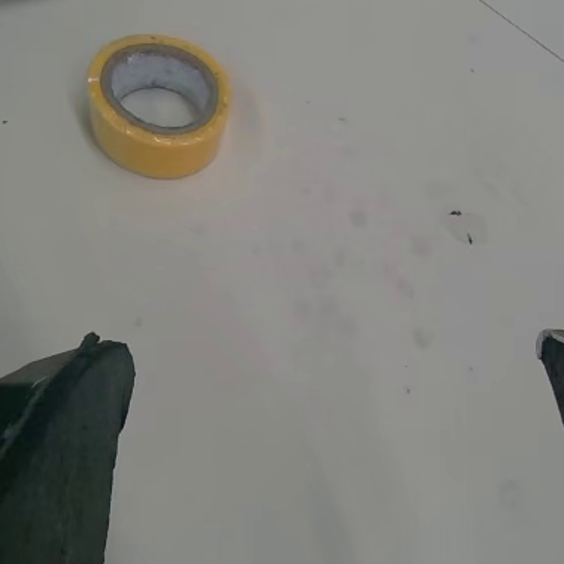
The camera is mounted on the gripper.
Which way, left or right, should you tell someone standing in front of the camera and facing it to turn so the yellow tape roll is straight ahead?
Right
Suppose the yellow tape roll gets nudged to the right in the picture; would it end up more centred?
Yes
